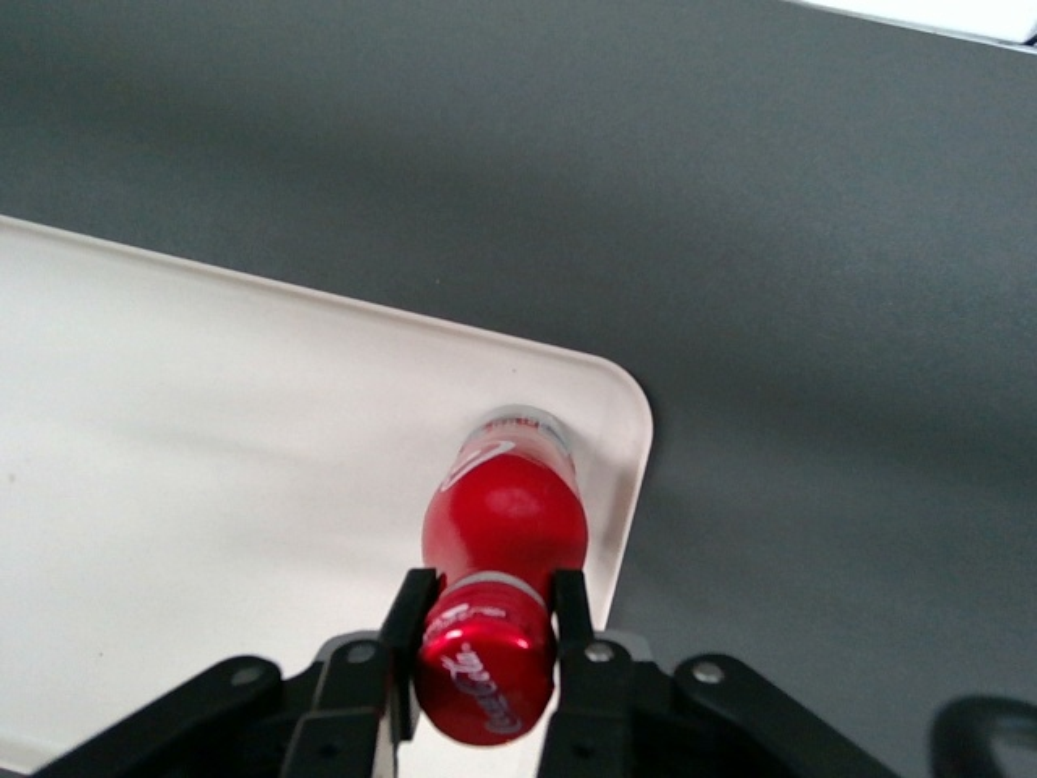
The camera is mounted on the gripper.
### If objects in the photo were listed from top to bottom, which of the coke bottle near column 506, row 522 or the red cap near column 483, row 684 would come earlier?
the coke bottle

### If y coordinates were measured upward from the bottom edge of the photo, which of the red cap near column 483, row 684 or the coke bottle near column 506, row 522 would have the larger y?
the coke bottle

